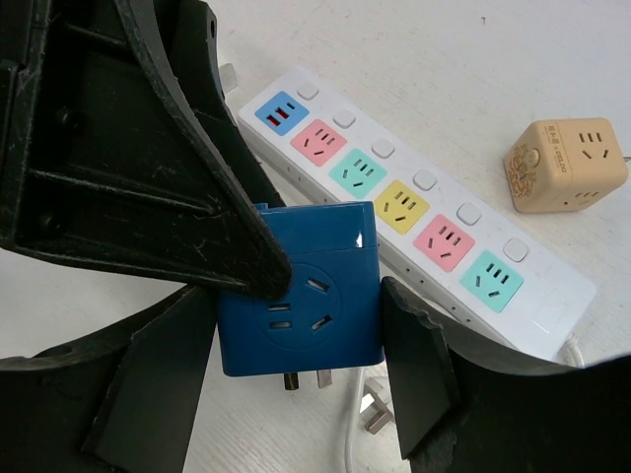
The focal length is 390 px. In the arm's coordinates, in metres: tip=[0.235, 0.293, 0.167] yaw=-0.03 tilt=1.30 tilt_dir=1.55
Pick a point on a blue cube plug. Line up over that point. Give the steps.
Blue cube plug: pixel (325, 324)
Spot straight below the gripper: (299, 285)
Gap right in the image ≈ 0.010 m
Gap up in the image ≈ -0.017 m
Image right, in the arm's axes = (cos(yaw), sin(yaw)) = (cos(-0.03), sin(-0.03)) = (1.000, -0.030)
Image up, in the arm's axes = (-sin(yaw), cos(yaw)) = (0.030, 1.000)
Move = gap right × image right + gap up × image up = 0.010 × (1.000, -0.030) + (-0.017) × (0.030, 1.000) = (0.009, -0.017) m
Target = tip + move = (0.235, 0.293) + (0.009, -0.017) = (0.244, 0.276) m
Length of the move = √(0.009² + (-0.017)²) = 0.019 m
Lined up already (within 0.02 m)? 0.019 < 0.02, so yes
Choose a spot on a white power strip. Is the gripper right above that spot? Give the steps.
White power strip: pixel (458, 253)
Spot straight below the gripper: (299, 285)
Gap right in the image ≈ 0.105 m
Gap up in the image ≈ 0.059 m
Image right, in the arm's axes = (cos(yaw), sin(yaw)) = (cos(-0.03), sin(-0.03)) = (1.000, -0.030)
Image up, in the arm's axes = (-sin(yaw), cos(yaw)) = (0.030, 1.000)
Move = gap right × image right + gap up × image up = 0.105 × (1.000, -0.030) + 0.059 × (0.030, 1.000) = (0.107, 0.056) m
Target = tip + move = (0.235, 0.293) + (0.107, 0.056) = (0.342, 0.349) m
Length of the move = √(0.107² + 0.056²) = 0.121 m
Lined up (within 0.02 m)? 0.121 ≥ 0.02, so no
